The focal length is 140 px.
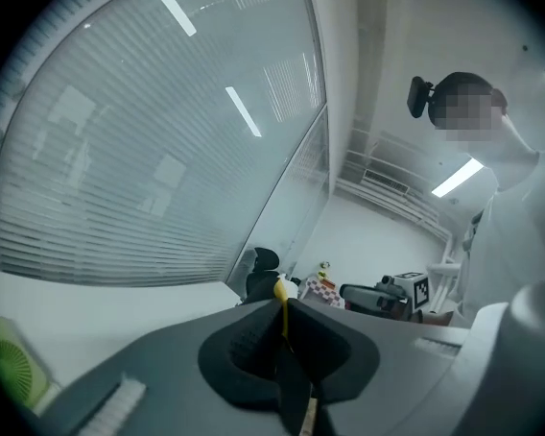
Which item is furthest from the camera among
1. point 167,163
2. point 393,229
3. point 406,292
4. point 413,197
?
point 393,229

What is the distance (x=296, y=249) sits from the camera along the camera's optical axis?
2.340 metres

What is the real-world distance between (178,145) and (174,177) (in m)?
0.098

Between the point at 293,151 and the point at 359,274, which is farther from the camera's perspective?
the point at 359,274

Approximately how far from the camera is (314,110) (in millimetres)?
962

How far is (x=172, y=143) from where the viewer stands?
36.2 centimetres

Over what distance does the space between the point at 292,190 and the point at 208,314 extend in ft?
3.464

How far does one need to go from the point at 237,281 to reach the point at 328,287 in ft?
5.792

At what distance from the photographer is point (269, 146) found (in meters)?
0.744

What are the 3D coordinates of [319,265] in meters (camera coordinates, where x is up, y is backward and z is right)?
(-0.994, -2.827, 0.988)

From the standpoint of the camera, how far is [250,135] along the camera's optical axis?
0.609m

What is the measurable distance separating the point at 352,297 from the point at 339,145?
2.233 meters

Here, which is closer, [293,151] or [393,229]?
[293,151]

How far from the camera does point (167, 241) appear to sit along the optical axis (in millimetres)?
470

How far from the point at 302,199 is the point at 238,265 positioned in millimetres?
974

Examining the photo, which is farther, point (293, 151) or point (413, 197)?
point (413, 197)

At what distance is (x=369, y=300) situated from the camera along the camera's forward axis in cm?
19.3

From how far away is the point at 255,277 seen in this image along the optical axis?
90.9 cm

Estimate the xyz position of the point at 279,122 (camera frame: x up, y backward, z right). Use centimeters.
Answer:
(52.1, -71.9, 3.2)

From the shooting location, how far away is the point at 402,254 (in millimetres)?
2459

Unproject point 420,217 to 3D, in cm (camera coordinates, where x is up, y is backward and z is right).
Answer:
(6.8, -215.0, 304.7)

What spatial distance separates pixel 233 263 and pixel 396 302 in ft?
2.950

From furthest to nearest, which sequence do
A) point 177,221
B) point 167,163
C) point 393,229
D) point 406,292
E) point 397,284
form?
point 393,229
point 177,221
point 167,163
point 397,284
point 406,292
